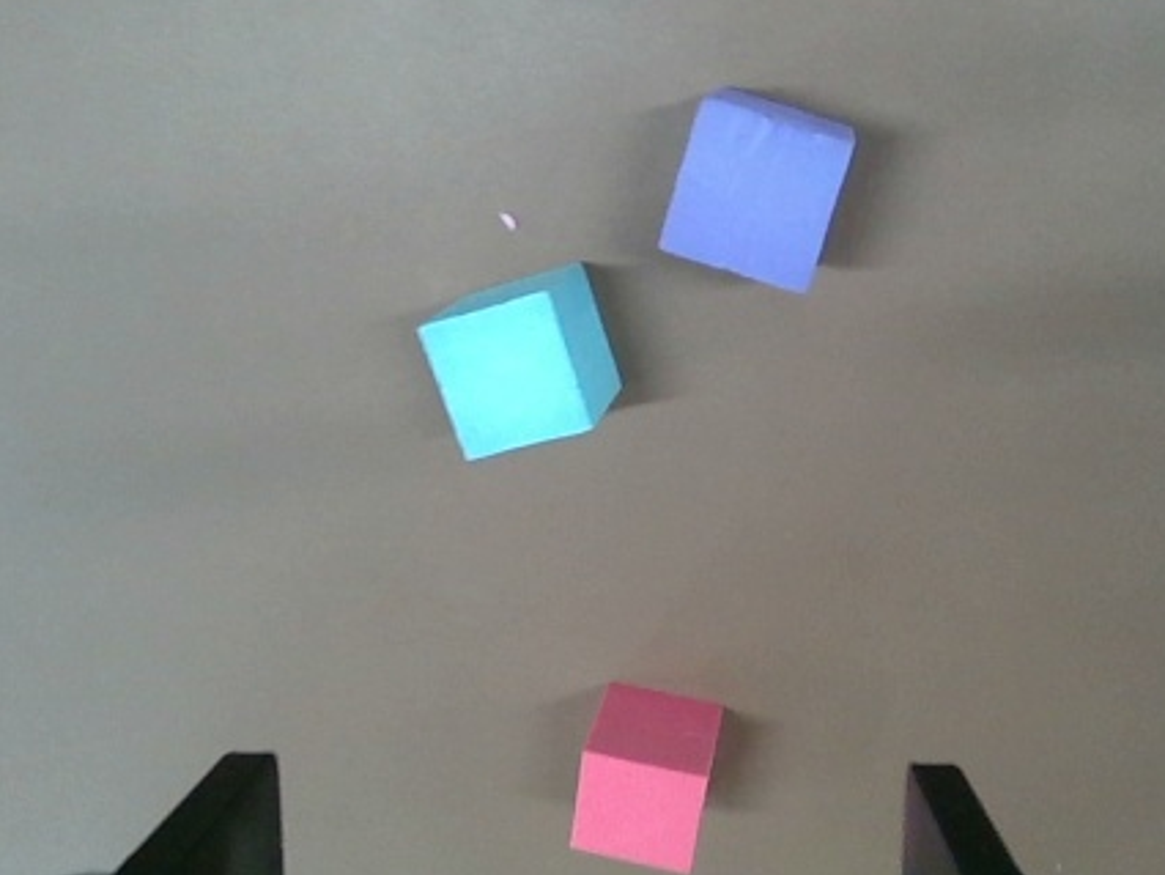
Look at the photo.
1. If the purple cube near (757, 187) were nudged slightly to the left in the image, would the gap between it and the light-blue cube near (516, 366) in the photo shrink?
yes
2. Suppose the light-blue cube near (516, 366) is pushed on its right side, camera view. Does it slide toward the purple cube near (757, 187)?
no
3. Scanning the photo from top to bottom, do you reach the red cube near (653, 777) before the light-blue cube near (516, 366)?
no
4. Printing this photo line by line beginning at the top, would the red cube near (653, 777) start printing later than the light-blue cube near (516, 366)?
yes
